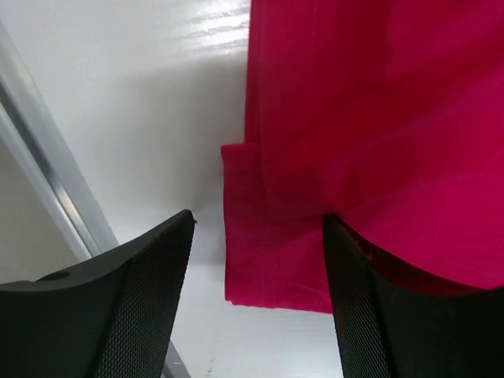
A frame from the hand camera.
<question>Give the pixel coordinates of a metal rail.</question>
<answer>(46, 185)</answer>
